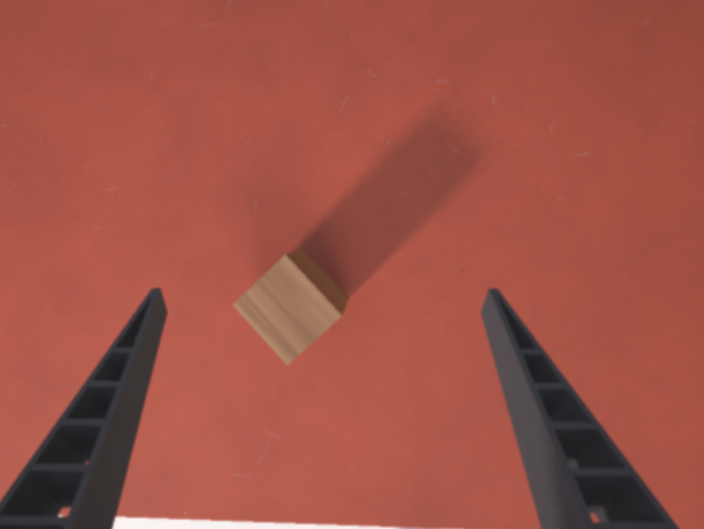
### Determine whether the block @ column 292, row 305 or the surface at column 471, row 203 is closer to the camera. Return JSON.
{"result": "block @ column 292, row 305"}

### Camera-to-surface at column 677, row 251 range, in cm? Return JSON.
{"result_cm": 30.6}

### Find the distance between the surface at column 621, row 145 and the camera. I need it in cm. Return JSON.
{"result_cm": 30.1}

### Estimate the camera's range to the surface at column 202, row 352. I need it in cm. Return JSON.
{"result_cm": 32.9}

